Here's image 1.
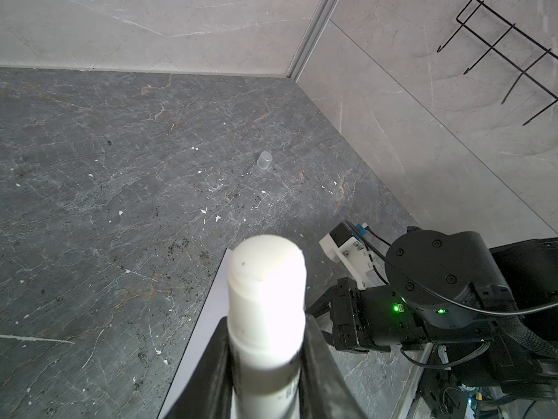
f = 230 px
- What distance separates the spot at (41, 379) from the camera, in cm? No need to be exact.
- 21 cm
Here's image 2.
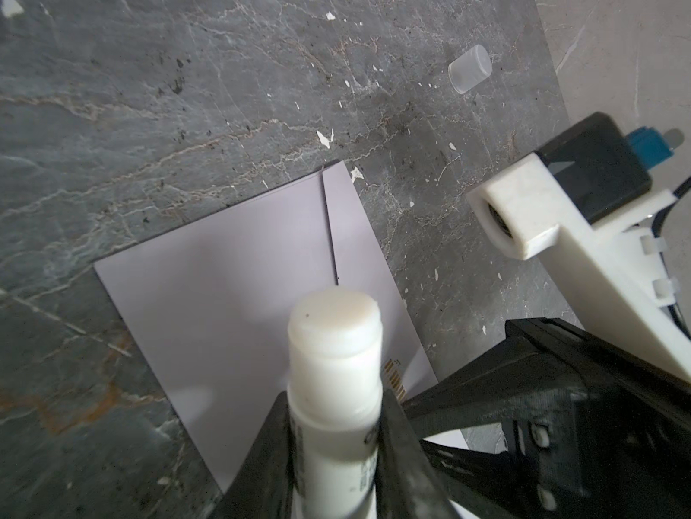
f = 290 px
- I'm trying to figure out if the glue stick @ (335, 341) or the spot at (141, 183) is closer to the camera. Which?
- The glue stick @ (335, 341)
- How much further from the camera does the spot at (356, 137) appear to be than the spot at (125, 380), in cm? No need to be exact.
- 8 cm
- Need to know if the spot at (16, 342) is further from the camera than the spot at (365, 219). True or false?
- False
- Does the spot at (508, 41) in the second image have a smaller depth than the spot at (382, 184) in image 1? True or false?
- True
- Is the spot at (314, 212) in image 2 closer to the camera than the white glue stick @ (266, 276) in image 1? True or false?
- False
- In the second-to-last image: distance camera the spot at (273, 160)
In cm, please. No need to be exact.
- 51 cm
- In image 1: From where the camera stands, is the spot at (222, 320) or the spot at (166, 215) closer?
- The spot at (222, 320)
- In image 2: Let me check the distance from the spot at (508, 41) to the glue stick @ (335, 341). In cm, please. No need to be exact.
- 44 cm
